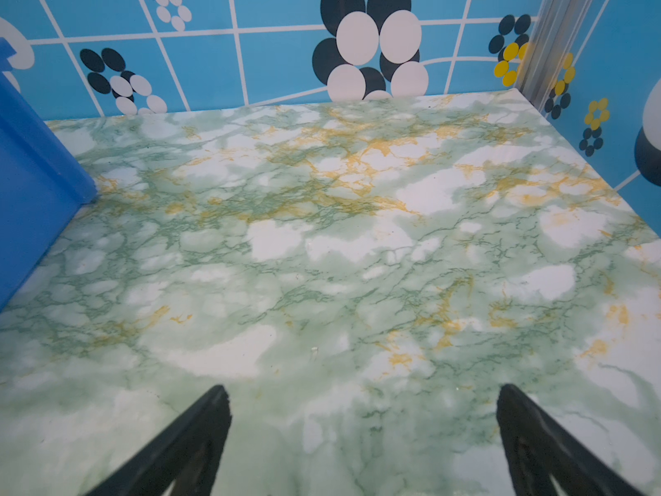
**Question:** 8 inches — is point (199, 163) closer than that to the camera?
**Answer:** no

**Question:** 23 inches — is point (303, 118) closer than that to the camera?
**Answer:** yes

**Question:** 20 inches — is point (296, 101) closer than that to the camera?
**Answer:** yes

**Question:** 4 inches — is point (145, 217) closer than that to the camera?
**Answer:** no

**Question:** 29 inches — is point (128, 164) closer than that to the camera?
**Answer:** yes

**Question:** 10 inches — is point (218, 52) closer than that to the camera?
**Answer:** no

